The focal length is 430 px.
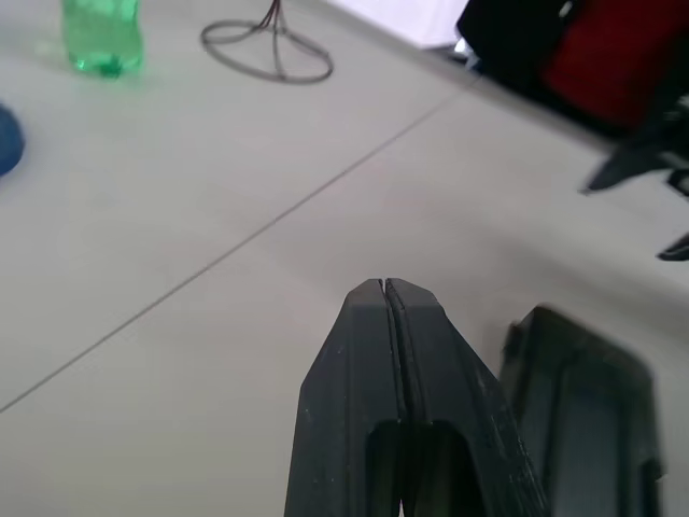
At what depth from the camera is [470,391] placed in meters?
0.06

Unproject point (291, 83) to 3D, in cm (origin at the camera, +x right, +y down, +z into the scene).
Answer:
(-6.3, -20.8, 49.8)

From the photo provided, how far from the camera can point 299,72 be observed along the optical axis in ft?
1.72

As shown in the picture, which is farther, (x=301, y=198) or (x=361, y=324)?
(x=301, y=198)

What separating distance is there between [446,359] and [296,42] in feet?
2.00

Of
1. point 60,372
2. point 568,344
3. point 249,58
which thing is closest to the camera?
point 60,372

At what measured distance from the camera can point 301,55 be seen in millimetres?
558

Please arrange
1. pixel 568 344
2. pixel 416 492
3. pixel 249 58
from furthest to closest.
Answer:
pixel 249 58
pixel 568 344
pixel 416 492

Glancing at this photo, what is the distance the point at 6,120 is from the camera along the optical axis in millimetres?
291

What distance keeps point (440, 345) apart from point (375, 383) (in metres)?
0.01

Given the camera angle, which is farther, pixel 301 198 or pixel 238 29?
pixel 238 29

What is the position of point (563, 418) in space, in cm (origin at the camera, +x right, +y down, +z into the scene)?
(12.3, 8.9, 23.7)

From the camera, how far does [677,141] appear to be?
26.6cm

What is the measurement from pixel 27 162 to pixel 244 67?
0.28 metres

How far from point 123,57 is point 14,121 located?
5.20 inches

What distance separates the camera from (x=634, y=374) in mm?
277

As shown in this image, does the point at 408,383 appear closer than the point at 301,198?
Yes

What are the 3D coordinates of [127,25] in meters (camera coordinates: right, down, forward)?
(-0.192, -0.208, 0.370)

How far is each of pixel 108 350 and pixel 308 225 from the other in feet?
0.54

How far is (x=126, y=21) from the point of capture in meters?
0.37

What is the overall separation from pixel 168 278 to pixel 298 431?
222 millimetres

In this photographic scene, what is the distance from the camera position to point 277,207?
0.34 meters

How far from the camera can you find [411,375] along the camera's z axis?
6.4cm
